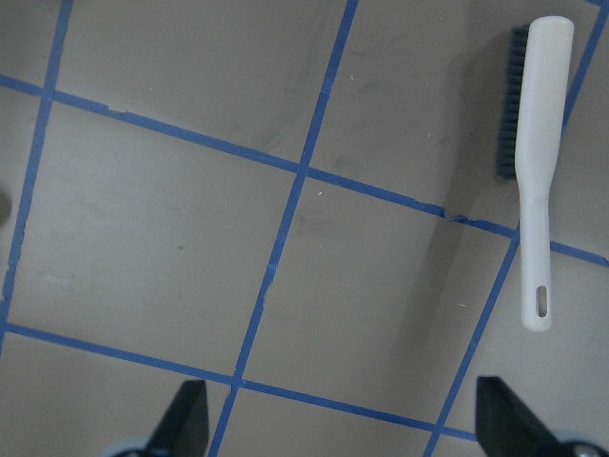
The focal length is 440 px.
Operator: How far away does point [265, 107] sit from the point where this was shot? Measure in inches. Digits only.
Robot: 16.5
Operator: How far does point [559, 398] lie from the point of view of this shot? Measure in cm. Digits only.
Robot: 51.2
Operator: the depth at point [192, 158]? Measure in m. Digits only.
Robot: 0.425
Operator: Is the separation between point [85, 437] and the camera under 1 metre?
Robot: Yes
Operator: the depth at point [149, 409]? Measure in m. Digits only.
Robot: 0.477
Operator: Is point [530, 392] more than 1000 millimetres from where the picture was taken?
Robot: No
